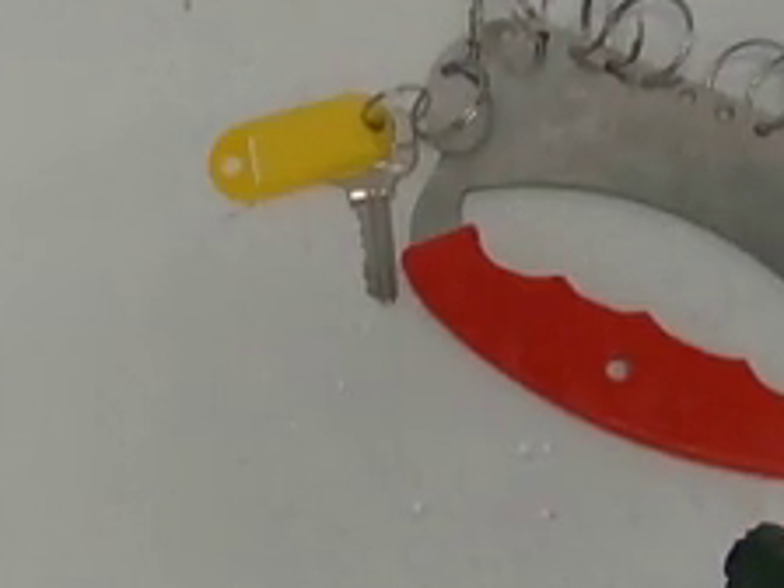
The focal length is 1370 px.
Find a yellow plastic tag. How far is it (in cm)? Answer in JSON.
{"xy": [313, 145], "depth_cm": 34.6}
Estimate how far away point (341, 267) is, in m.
0.338
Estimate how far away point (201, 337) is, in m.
0.339
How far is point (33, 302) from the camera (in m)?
0.349
